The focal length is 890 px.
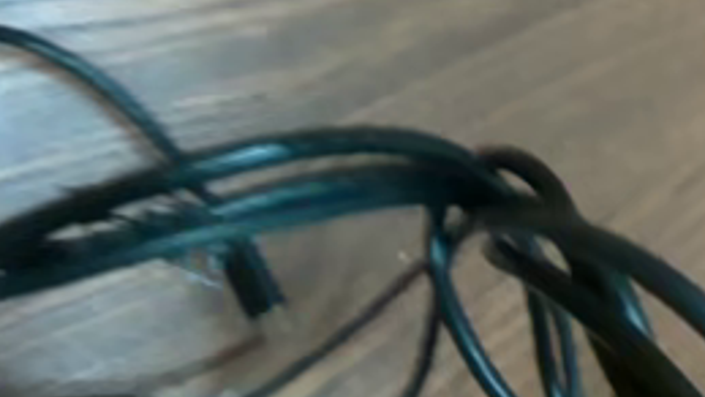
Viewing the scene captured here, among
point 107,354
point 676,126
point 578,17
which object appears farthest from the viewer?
point 676,126

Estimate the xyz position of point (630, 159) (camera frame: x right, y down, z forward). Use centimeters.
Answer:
(11.6, -1.6, 35.6)

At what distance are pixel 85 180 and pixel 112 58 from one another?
0.119ft

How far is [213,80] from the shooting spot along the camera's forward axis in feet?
0.936

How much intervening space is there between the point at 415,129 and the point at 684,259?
14.3 centimetres

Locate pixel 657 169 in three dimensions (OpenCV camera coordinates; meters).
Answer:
(0.130, -0.012, 0.362)

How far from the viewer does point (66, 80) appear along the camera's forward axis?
268mm

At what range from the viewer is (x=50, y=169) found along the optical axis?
0.875 feet

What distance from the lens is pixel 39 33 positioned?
0.871 ft

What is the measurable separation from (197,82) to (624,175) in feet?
0.577

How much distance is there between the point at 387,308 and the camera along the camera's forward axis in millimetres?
309

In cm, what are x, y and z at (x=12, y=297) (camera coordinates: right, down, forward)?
(-8.6, 2.5, 25.3)

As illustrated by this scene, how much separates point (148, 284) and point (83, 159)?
0.041 m

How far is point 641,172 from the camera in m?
0.358

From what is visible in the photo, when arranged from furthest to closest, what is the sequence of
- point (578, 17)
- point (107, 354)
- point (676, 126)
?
point (676, 126)
point (578, 17)
point (107, 354)

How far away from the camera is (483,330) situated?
324 millimetres

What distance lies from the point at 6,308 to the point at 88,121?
55 mm

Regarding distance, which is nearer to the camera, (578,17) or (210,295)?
(210,295)

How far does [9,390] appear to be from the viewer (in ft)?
0.861

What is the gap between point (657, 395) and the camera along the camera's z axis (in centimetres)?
12.2

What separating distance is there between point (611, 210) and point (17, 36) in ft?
0.723

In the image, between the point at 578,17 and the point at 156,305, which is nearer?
the point at 156,305
